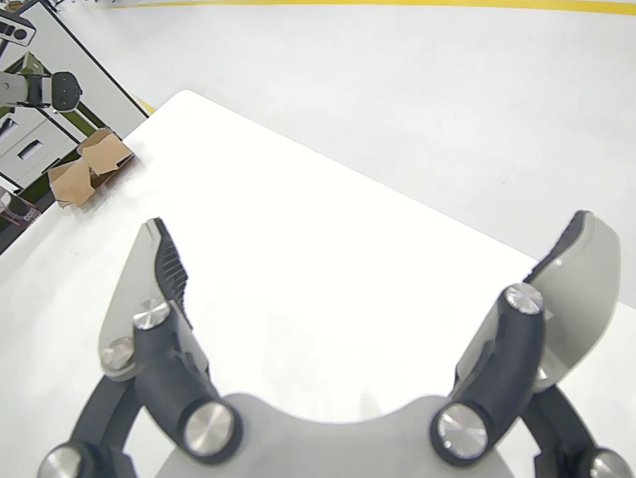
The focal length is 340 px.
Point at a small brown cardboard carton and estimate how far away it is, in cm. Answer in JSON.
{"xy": [104, 153], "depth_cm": 58.0}
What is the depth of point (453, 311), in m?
0.268
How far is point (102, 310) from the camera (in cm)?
41.6
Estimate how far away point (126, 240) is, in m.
0.480
